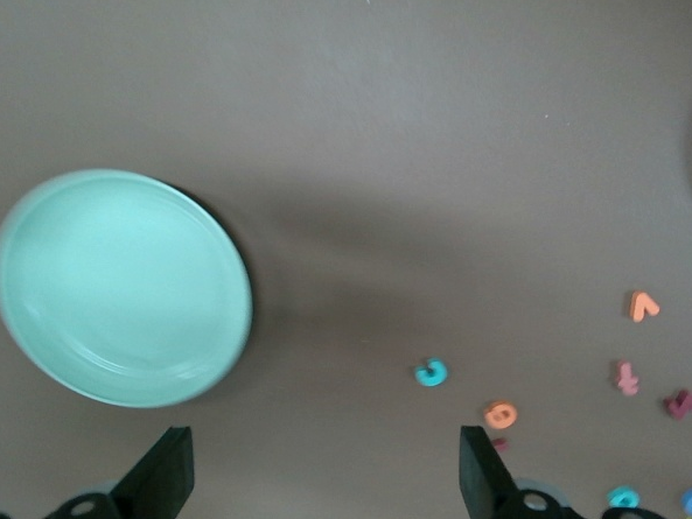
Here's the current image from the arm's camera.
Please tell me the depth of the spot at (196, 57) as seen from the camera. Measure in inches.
Approximately 13.4 in.
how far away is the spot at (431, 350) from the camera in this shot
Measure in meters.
Approximately 0.399 m.
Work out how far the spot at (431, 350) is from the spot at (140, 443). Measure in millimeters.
Approximately 287 mm.
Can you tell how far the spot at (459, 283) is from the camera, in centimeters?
Approximately 38.3 cm.
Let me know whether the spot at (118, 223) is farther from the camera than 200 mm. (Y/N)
Y.
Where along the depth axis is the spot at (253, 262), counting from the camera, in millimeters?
Approximately 381 mm.
